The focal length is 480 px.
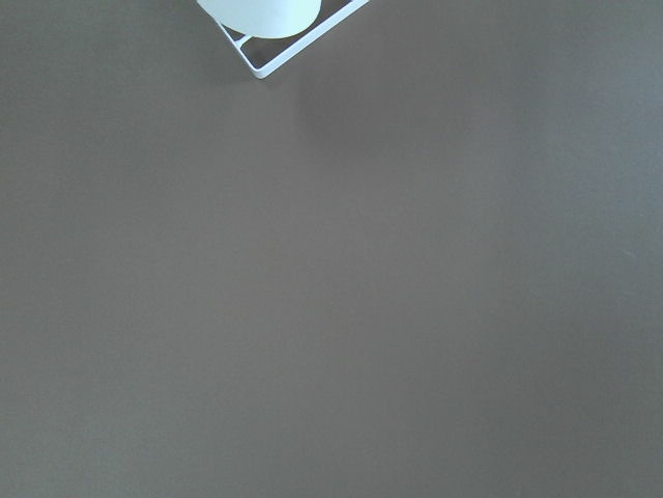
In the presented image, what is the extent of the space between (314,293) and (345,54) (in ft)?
0.52

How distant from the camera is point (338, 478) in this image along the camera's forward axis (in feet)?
1.03

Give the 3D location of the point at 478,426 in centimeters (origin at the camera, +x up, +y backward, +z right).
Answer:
(-11.4, -31.4, 9.5)

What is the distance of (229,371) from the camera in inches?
12.45

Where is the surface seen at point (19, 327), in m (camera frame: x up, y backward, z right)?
(-0.050, -0.318, -0.207)

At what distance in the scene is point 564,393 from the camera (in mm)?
313

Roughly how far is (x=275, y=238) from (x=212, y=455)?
148 mm

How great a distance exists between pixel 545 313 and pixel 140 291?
0.871 feet

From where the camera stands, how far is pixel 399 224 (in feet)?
1.03

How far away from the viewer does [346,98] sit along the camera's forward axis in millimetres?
315

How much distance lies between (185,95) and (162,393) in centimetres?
19.6

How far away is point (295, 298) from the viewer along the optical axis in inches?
12.43

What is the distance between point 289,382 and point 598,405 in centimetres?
20.2

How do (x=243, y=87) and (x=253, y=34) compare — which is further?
(x=243, y=87)

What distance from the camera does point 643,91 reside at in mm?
313

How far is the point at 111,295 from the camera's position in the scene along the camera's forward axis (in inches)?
12.51

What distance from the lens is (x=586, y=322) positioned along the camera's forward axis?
314mm

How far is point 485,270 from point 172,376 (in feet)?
0.71

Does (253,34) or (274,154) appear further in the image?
(274,154)

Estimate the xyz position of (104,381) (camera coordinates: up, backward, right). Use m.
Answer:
(-0.085, -0.317, -0.150)

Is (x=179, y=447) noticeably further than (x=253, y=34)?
Yes
